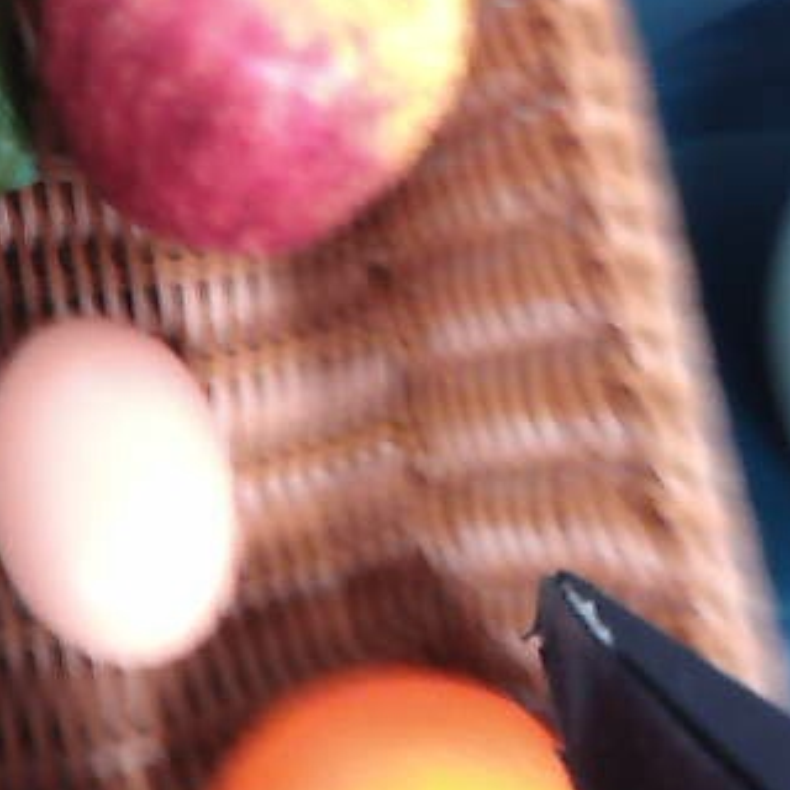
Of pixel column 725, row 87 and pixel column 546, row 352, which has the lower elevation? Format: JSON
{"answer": "pixel column 725, row 87"}

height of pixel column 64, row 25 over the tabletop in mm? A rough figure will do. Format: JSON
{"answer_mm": 63}

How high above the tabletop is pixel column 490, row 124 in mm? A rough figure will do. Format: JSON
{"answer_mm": 43}

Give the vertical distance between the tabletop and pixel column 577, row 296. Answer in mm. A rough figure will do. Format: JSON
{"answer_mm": 53}

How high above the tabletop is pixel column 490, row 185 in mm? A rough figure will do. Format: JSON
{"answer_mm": 40}

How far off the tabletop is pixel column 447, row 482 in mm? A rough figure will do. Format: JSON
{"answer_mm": 17}

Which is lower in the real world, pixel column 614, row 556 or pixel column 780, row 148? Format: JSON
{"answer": "pixel column 780, row 148"}

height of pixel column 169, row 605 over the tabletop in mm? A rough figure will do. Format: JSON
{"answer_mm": 48}

